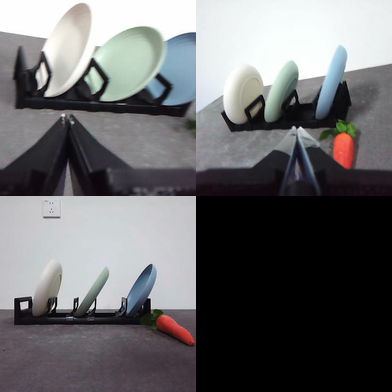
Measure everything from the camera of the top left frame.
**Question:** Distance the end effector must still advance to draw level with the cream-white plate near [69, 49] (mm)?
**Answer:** 374 millimetres

